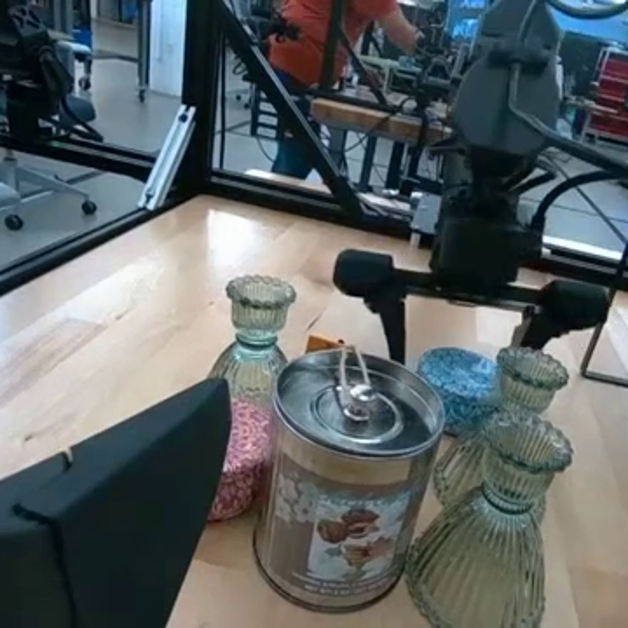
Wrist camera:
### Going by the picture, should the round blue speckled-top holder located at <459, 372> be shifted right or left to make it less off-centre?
left

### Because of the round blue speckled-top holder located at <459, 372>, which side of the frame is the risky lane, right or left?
right

